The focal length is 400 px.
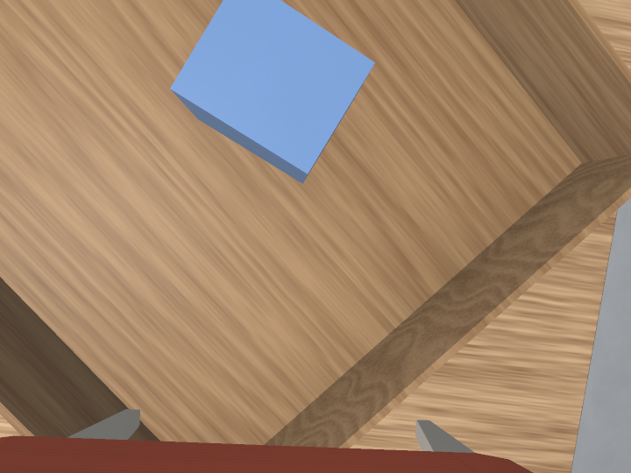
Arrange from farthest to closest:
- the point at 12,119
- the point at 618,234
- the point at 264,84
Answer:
the point at 618,234 > the point at 12,119 > the point at 264,84

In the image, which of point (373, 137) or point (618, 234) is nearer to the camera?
point (373, 137)

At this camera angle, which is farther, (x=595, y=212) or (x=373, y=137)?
(x=373, y=137)

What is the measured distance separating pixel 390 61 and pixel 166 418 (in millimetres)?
168

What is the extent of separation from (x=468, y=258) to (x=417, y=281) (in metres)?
0.023

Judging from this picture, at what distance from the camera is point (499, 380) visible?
0.566 ft

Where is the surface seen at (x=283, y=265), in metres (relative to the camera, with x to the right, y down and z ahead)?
(-0.013, 0.012, 0.160)

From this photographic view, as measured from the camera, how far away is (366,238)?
0.531 feet

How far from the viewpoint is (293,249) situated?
0.160 m

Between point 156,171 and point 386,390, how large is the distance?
11.6 cm

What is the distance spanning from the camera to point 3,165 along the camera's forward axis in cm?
15.0

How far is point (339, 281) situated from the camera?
0.531 feet

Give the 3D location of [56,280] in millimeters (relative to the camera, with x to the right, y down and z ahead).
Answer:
(-100, 17, 154)

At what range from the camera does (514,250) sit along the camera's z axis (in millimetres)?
146

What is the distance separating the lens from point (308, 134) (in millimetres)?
121

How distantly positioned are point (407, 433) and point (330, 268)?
0.259ft

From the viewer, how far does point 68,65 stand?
0.150 meters
